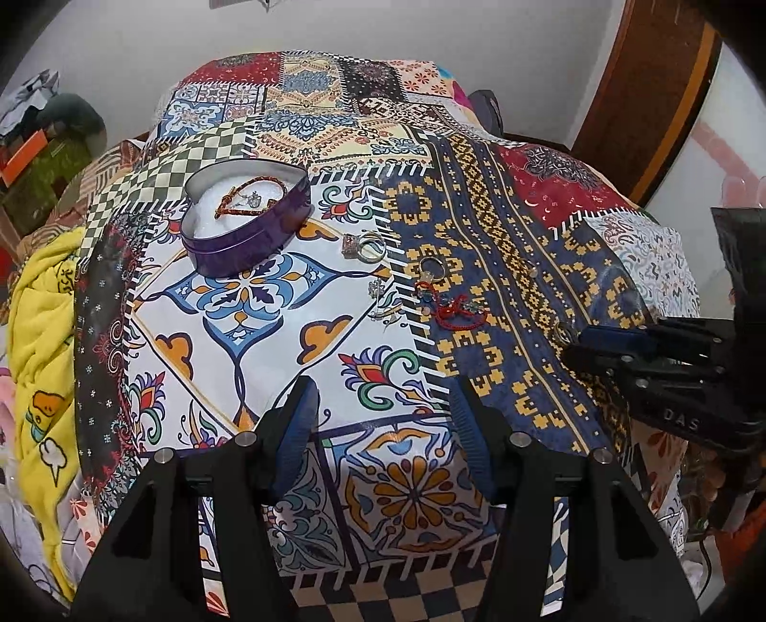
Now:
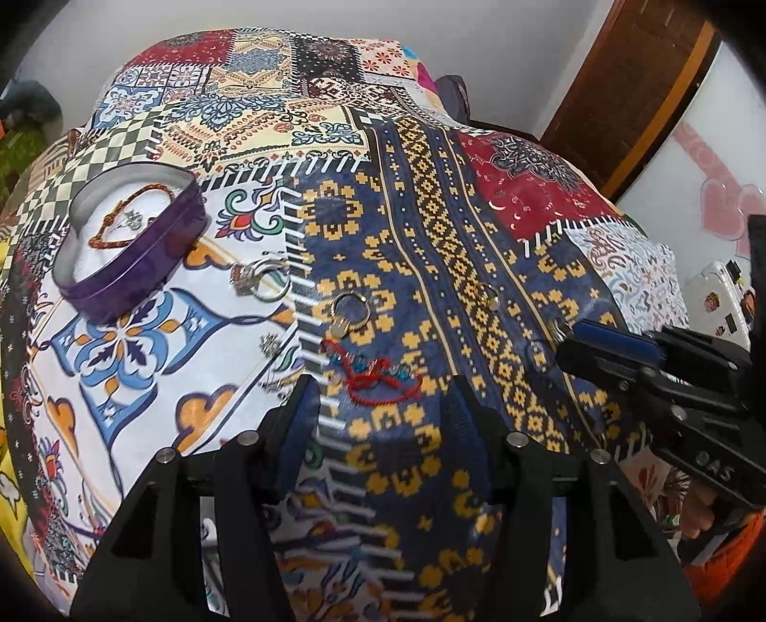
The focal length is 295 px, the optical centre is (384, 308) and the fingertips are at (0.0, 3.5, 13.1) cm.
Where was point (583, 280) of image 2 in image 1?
[599, 253]
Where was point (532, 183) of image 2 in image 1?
[558, 184]
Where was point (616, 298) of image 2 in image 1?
[626, 266]
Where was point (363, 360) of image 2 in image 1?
[444, 299]
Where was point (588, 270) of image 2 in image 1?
[602, 246]
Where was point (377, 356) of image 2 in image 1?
[454, 298]
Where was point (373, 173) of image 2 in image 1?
[436, 177]
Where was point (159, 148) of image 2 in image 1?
[254, 151]
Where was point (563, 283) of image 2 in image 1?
[584, 256]
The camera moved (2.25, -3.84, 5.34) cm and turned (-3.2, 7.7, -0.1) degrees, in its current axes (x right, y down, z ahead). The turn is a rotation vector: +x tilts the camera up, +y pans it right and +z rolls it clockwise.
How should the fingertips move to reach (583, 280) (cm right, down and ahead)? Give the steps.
Same point in image 1: (599, 253)
Lens distortion: too large to triangulate
Depth by eye ≈ 15.6 cm
Right of the camera ≈ 12.7 cm
Down from the camera ≈ -1.8 cm
Offset = (right, down, depth) − fingertips = (12.7, -1.8, 15.6) − (0.0, 3.5, 13.1) = (12.7, -5.3, 2.5) cm
Between the fingers? no
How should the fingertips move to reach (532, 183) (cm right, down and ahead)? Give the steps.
Same point in image 1: (558, 184)
Lens distortion: too large to triangulate
Depth by eye ≈ 21.2 cm
Right of the camera ≈ 12.6 cm
Down from the camera ≈ -10.6 cm
Offset = (right, down, depth) − fingertips = (12.6, -10.6, 21.2) − (0.0, 3.5, 13.1) = (12.6, -14.1, 8.1) cm
Between the fingers? no
